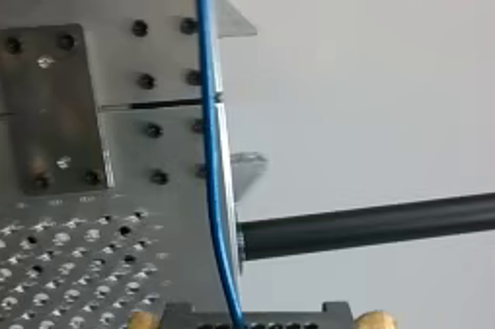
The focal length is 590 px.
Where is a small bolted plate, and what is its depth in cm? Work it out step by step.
Position in the image: (41, 57)
Opposite edges: (35, 27), (66, 192)
Apparent size = sqrt((66 - 35)**2 + (192 - 27)**2) = 168 px
True size ~ 9.7 cm
Depth = focal length * true size / apparent size = 590 * 9.7 / 168 = 34.1 cm
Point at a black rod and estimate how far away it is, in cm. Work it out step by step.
Position in the image: (388, 224)
Opposite edges: (450, 199), (454, 231)
Apparent size = sqrt((454 - 450)**2 + (231 - 199)**2) = 32 px
True size ~ 2.6 cm
Depth = focal length * true size / apparent size = 590 * 2.6 / 32 = 47.9 cm
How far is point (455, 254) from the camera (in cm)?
47.8
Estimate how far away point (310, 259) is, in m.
0.456
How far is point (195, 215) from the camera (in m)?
0.393
